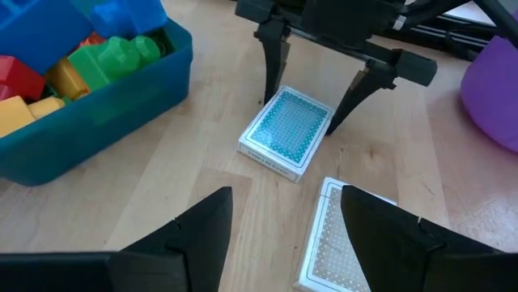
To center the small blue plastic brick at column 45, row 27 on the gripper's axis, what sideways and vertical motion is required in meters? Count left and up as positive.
(0.168, 0.073)
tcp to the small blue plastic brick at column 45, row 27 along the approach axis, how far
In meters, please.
0.111
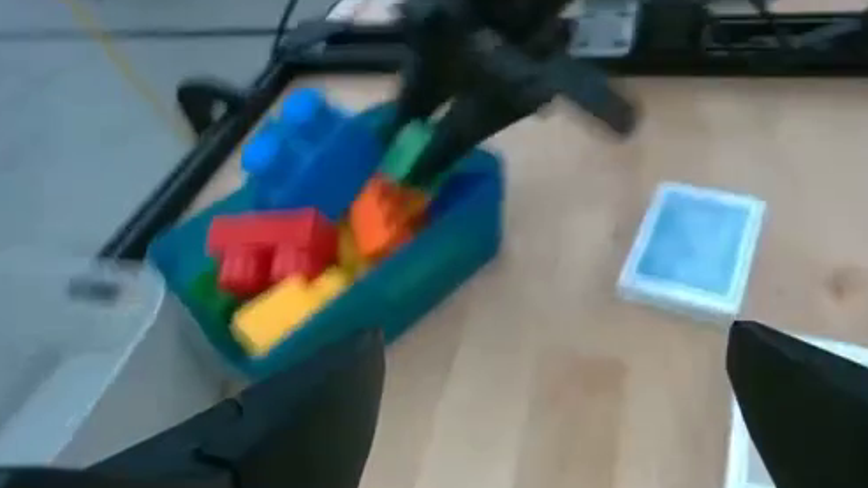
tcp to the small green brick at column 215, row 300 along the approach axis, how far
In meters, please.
0.193
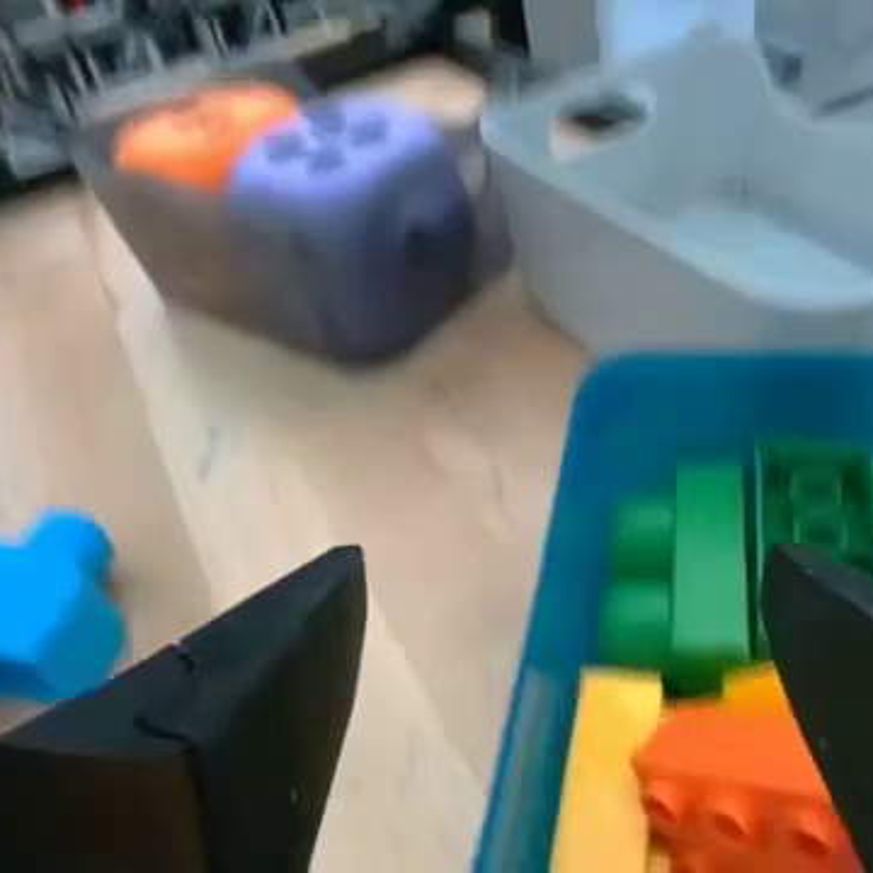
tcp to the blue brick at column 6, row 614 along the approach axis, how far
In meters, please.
0.106
